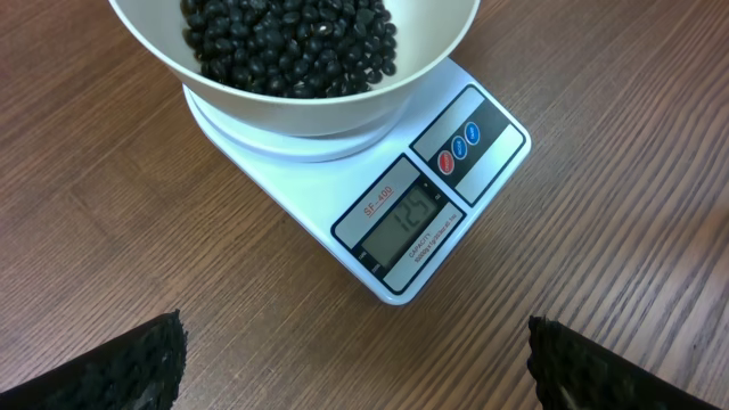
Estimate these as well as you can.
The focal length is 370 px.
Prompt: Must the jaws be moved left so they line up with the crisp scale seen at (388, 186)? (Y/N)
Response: N.

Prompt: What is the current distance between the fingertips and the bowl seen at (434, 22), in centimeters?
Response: 17.7

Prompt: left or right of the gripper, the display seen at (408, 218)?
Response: right

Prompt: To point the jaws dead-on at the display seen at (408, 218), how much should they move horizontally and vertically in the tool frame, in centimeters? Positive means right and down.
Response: [2.6, 3.2]

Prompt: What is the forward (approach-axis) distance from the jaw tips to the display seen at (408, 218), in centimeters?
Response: 12.6

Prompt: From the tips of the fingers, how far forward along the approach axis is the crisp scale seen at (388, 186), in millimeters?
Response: 135

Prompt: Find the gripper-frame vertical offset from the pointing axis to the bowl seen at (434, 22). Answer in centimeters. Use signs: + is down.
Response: -7.4

